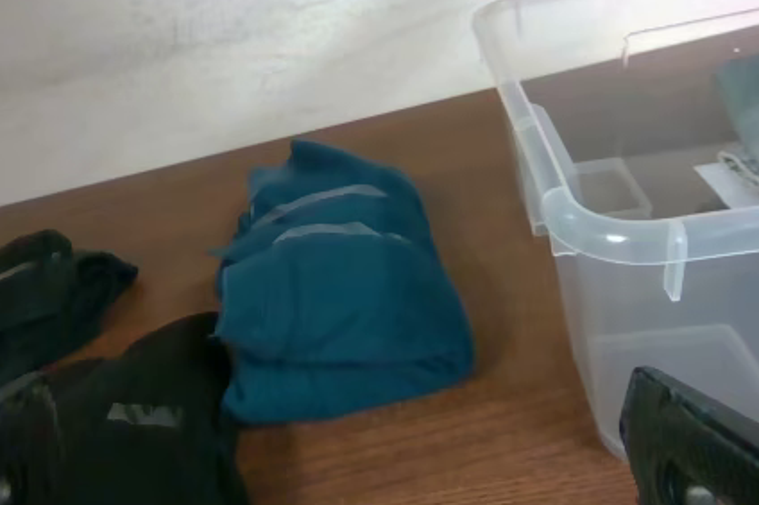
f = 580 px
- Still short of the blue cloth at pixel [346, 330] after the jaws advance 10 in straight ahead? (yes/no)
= no
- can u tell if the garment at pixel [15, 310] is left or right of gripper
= left
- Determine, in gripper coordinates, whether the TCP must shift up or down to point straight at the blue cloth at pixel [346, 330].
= down
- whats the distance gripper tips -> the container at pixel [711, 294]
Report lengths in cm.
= 13.5
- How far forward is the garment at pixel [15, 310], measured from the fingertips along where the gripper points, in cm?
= 24.5
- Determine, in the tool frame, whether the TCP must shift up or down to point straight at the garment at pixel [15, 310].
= down
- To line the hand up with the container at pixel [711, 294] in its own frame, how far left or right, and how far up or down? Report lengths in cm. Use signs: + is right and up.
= 11.0, -3.0
